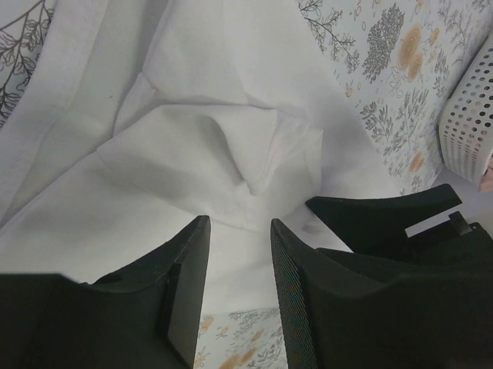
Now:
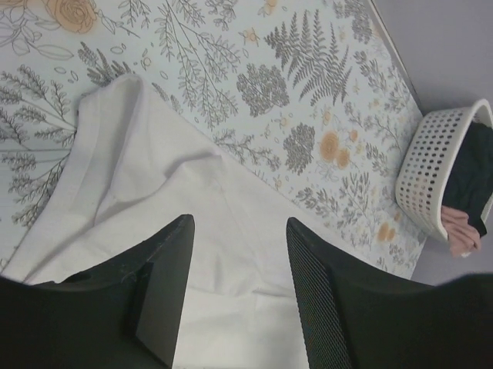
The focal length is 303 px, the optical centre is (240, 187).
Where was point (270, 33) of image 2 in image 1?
out of view
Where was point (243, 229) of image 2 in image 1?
[301, 152]
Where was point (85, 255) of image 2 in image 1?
[98, 185]
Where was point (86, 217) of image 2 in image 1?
[100, 122]
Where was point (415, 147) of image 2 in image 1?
[482, 63]
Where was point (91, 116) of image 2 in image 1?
out of view
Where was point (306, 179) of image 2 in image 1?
[375, 90]
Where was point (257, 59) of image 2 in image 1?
out of view
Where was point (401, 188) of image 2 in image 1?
[451, 113]
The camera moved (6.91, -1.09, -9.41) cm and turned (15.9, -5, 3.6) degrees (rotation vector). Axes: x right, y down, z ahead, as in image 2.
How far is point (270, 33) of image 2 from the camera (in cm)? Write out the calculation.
In image 1: out of view, so can't triangulate
Depth ≈ 30.3 cm
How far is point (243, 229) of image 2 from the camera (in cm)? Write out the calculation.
In image 1: (301, 152)
Lens distortion: small
Corrected for the turn = (301, 152) rotated by (-15.9, 5, -3.6) degrees = (330, 232)
Parallax in x = 330 - 243 = 87 px
Pixels from centre = 330 - 240 = 90 px
Depth = (focal length · move right - pixels from centre · move ahead) / parallax = (303 · 6.91 - 90 · (-9.41)) / 87 = (2093.73 - (-846.9)) / 87 = 2940.63 / 87 = 33.8 cm
